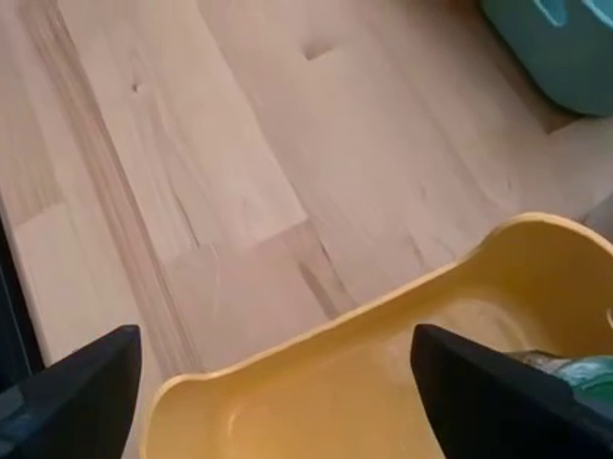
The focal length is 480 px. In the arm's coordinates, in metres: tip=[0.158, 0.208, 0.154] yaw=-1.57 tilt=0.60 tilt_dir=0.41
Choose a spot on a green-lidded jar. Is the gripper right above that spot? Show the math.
Green-lidded jar: at (609, 384)
Going straight down, the gripper lands at: (334, 350)
Offset right in the picture ≈ 0.089 m
Offset up in the picture ≈ -0.011 m
Picture right, in the arm's axes = (cos(yaw), sin(yaw)) = (cos(-1.57), sin(-1.57)) = (0.001, -1.000)
Picture up, in the arm's axes = (-sin(yaw), cos(yaw)) = (1.000, 0.001)
Move = offset right × picture right + offset up × picture up = 0.089 × (0.001, -1.000) + (-0.011) × (1.000, 0.001) = (-0.011, -0.089) m
Goal = tip + move = (0.158, 0.208) + (-0.011, -0.089) = (0.147, 0.119) m
Length of the move = √((-0.011)² + (-0.089)²) = 0.090 m
Lined up (within 0.02 m)? 0.090 ≥ 0.02, so no
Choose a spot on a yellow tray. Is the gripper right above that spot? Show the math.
Yellow tray: at (361, 426)
Going straight down, the gripper lands at: (334, 350)
Offset right in the picture ≈ 0.013 m
Offset up in the picture ≈ -0.040 m
Picture right, in the arm's axes = (cos(yaw), sin(yaw)) = (cos(-1.57), sin(-1.57)) = (0.001, -1.000)
Picture up, in the arm's axes = (-sin(yaw), cos(yaw)) = (1.000, 0.001)
Move = offset right × picture right + offset up × picture up = 0.013 × (0.001, -1.000) + (-0.040) × (1.000, 0.001) = (-0.040, -0.013) m
Goal = tip + move = (0.158, 0.208) + (-0.040, -0.013) = (0.118, 0.195) m
Length of the move = √((-0.040)² + (-0.013)²) = 0.042 m
Lined up (within 0.02 m)? 0.042 ≥ 0.02, so no
